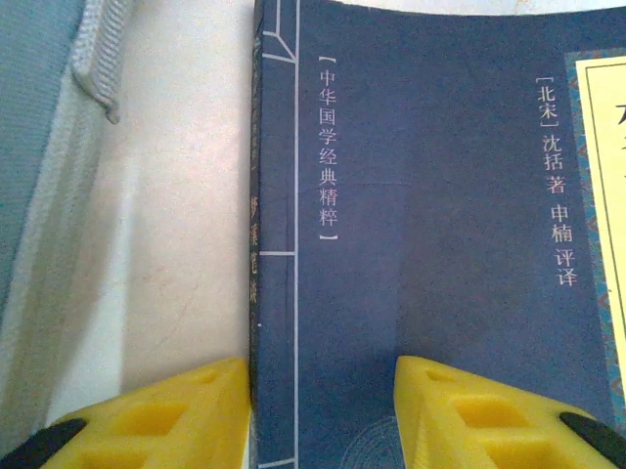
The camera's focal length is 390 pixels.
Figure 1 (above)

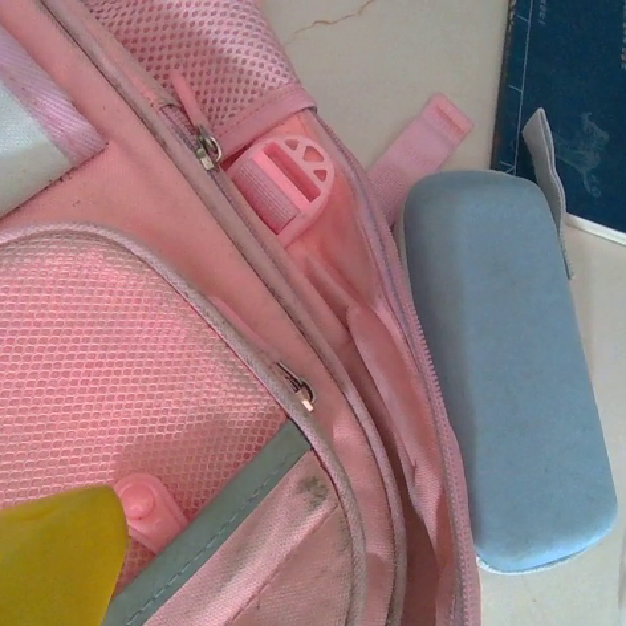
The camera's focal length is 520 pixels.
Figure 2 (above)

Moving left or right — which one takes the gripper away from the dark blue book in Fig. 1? left
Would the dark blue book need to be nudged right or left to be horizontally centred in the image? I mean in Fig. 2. left
